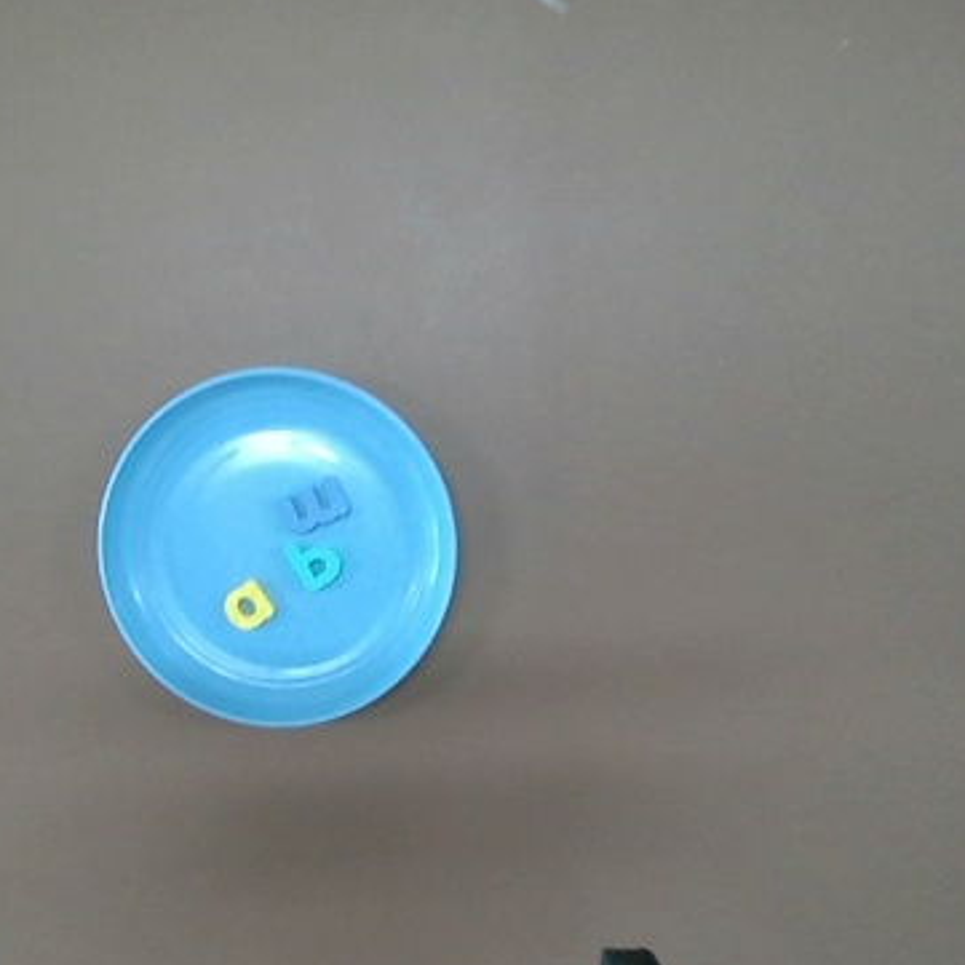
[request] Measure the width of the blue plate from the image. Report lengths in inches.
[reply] Around 7.7 inches
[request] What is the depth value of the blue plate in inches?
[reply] Around 23.0 inches
